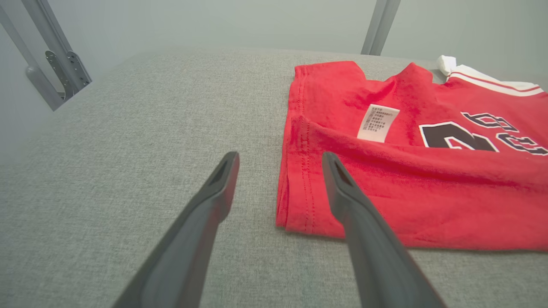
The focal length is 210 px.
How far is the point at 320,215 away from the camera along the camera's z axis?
0.454 ft

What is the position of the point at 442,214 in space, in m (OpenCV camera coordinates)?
(0.122, 0.049, 0.146)

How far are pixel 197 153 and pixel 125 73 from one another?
230 mm

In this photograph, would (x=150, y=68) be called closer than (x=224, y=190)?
No

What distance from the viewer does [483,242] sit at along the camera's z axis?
13.8cm

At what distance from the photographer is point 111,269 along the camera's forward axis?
0.126 metres

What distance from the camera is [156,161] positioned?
180 mm

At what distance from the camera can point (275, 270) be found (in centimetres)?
13.1

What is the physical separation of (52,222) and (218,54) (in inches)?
12.15

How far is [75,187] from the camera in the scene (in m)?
0.162

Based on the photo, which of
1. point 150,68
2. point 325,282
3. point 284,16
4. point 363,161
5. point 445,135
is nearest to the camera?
point 325,282

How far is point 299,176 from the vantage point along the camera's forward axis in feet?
0.525

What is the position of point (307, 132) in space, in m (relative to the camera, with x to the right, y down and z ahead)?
(0.029, -0.013, 0.179)

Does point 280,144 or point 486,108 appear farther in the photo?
point 486,108

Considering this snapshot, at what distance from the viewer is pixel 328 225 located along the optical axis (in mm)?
137

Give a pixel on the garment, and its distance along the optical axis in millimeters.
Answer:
(407,170), 168 millimeters

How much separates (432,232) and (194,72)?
323mm

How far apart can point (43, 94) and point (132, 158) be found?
0.698 meters
